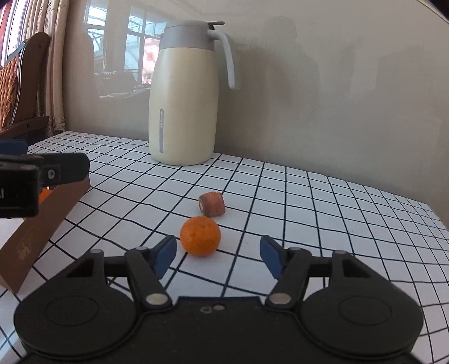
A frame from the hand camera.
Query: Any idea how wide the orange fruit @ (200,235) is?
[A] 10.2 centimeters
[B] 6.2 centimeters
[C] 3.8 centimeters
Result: C
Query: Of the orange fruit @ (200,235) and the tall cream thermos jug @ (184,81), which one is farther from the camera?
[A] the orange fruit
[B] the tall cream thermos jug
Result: B
